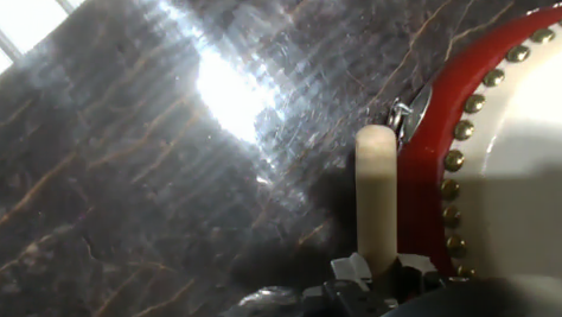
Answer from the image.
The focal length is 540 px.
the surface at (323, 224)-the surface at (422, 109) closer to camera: the surface at (422, 109)
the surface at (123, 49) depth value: 0.328 meters
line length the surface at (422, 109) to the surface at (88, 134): 0.199 meters
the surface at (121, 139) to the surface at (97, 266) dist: 0.079 meters
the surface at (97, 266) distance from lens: 0.332 meters
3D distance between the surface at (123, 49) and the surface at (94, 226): 0.109 meters
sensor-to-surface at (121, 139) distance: 0.329 meters
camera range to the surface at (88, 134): 0.329 meters
